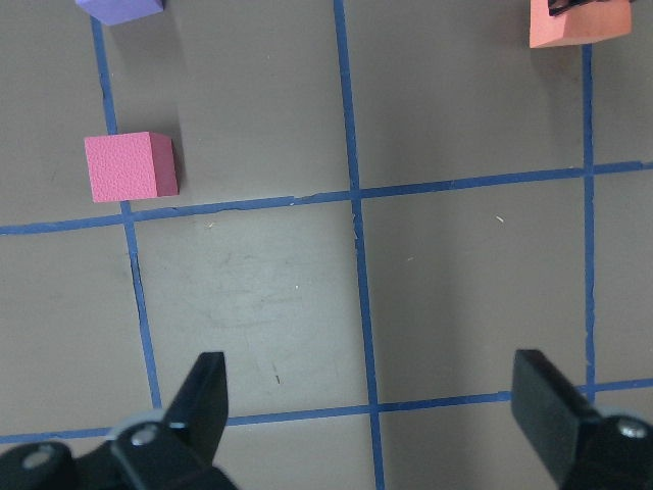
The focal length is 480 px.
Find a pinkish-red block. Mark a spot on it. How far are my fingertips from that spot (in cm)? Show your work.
Where the fingertips would meet: at (369, 359), depth ≈ 15.9 cm
Pinkish-red block: at (133, 163), depth ≈ 43.2 cm
Forward = object depth - fingertip depth = 43.2 - 15.9 = 27.3 cm
Right of the fingertips ≈ -19.4 cm
Down from the fingertips ≈ -11.1 cm
Distance = √(forward² + right² + down²) = √(27.3² + (-19.4)² + (-11.1)²) = 35.3 cm
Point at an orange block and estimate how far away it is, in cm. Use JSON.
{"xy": [597, 20], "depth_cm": 40.4}
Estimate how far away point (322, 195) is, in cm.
49.5
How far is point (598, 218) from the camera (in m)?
0.495
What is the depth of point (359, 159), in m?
0.489
